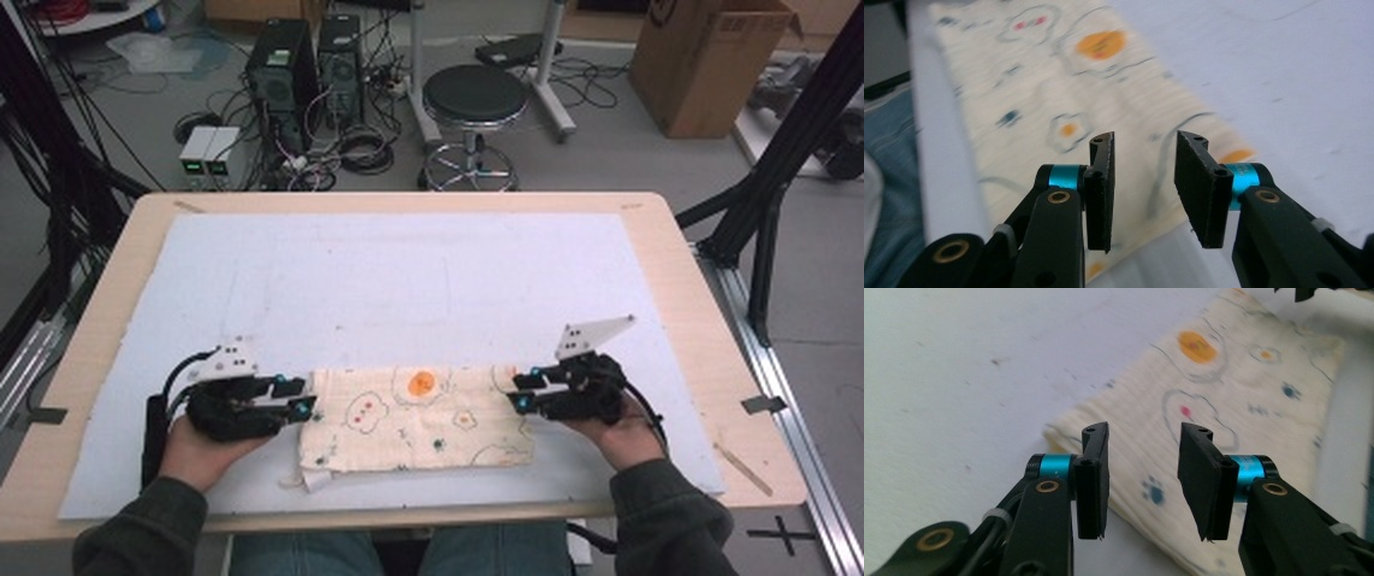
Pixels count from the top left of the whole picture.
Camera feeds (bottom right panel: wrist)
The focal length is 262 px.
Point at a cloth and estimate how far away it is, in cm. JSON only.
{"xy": [1225, 390], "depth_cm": 21.5}
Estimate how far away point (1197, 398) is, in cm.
20.3
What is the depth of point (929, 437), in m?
0.148
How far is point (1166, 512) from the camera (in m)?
0.143
